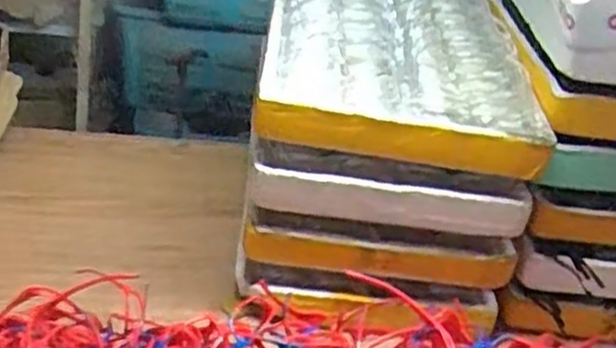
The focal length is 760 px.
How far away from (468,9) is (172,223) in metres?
0.60

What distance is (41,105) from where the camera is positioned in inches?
78.38

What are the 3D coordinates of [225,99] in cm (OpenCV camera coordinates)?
(-25.5, -22.9, 231.2)

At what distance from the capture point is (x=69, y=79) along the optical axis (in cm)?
209.2

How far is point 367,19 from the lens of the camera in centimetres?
116.3

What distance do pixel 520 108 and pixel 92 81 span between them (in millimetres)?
1537

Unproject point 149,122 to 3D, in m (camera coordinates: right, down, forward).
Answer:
(-0.495, -0.160, 2.329)

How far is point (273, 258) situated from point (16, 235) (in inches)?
16.12

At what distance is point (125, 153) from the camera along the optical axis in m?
1.36

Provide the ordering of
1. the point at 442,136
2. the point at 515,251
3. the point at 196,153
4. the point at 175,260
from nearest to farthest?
the point at 442,136
the point at 515,251
the point at 175,260
the point at 196,153

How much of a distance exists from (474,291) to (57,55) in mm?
1639

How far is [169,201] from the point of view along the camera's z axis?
1232 millimetres

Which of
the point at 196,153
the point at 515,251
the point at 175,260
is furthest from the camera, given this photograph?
the point at 196,153

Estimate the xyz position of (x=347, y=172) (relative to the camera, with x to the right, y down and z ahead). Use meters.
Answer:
(0.049, -0.002, 0.943)

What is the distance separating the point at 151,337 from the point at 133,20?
1629 millimetres

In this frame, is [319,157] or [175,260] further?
[175,260]

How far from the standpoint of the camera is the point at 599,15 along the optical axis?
0.72 m

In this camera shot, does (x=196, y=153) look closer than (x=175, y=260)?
No

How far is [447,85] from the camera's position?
1.05 meters

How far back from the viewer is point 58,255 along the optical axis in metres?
1.10

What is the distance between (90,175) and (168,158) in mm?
139

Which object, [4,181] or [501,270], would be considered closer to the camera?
[501,270]

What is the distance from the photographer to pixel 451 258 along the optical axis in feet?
3.33
